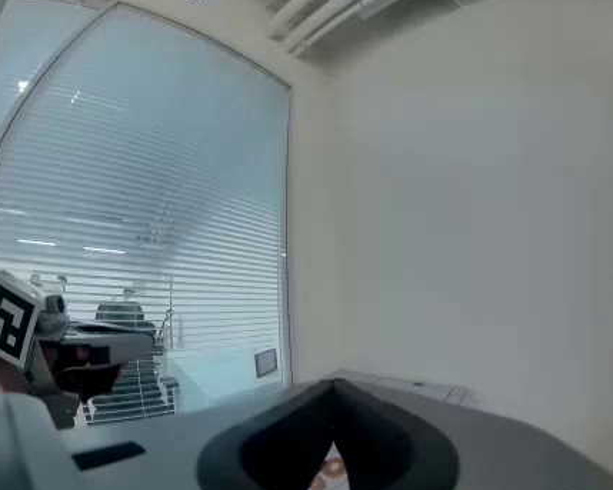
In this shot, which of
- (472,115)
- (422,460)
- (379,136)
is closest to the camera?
(422,460)

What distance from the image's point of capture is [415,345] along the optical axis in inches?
27.81

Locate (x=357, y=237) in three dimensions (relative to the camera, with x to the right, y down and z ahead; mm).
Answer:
(242, -37, 1005)

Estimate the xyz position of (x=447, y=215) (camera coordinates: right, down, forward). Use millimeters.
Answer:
(520, -126, 705)

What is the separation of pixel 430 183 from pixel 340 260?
0.54 metres

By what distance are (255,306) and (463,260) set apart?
0.79 meters

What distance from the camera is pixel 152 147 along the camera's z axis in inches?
26.38

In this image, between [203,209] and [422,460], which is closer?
[422,460]

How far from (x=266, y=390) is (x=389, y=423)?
87.1 cm

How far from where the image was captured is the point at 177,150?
2.407 feet

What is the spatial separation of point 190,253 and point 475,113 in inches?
46.85

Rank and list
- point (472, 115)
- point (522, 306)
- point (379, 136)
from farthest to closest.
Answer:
point (379, 136) → point (472, 115) → point (522, 306)

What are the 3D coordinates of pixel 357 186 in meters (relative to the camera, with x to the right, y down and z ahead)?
(0.252, -0.298, 1.057)

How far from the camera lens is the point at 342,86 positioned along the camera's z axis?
4.234ft

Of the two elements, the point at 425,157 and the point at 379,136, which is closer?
the point at 425,157

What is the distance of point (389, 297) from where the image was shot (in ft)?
2.72

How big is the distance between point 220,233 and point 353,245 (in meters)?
0.59

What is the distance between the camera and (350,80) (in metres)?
1.24

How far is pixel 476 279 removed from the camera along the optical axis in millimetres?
591

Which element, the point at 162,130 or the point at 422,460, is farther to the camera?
the point at 162,130

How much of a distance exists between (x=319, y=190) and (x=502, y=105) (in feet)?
3.01

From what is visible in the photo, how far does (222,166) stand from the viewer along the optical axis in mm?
841

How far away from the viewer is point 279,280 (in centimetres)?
89.4
